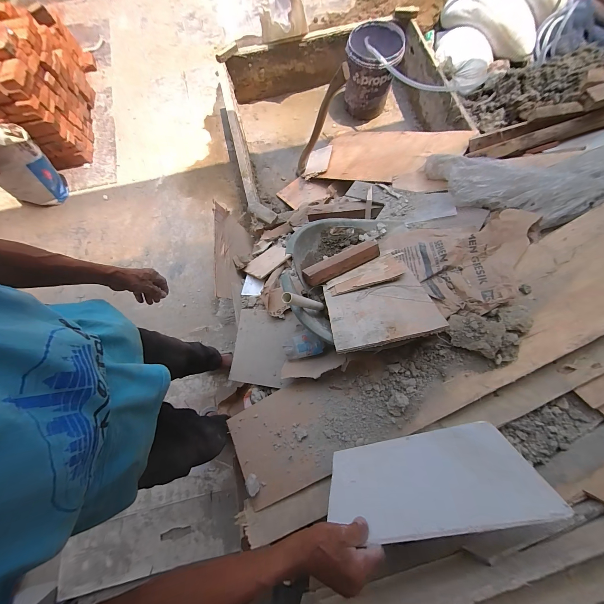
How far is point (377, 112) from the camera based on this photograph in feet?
5.447

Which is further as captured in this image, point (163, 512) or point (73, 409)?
point (163, 512)

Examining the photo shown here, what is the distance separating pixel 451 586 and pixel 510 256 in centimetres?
68.4

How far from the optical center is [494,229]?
0.693 meters

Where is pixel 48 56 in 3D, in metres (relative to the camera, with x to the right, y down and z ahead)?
(-1.422, -1.375, 1.442)

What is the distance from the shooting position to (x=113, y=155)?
1724 mm

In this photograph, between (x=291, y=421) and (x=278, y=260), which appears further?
(x=278, y=260)

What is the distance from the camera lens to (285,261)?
1.071m

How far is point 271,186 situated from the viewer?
5.307 feet

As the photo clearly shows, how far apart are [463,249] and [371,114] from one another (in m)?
1.419

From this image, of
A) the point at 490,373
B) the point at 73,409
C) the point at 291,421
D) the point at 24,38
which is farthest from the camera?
the point at 24,38

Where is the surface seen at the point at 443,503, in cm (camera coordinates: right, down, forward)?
(21.7, 31.0, 39.7)

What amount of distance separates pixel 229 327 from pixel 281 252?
1.406 ft

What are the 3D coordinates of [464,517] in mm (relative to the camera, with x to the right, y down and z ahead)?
(231, 307, 367)

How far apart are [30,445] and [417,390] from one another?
66.9cm

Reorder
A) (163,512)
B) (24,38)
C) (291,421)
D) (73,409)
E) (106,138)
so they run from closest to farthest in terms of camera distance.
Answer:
1. (73,409)
2. (291,421)
3. (163,512)
4. (24,38)
5. (106,138)

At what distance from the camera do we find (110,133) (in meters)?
1.781

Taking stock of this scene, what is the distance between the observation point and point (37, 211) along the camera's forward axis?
1596 millimetres

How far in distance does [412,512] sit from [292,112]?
2.124 m

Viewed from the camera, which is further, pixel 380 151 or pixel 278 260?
pixel 380 151

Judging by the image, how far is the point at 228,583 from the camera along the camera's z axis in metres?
0.332

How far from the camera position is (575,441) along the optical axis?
570mm

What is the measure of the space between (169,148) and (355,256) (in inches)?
68.27
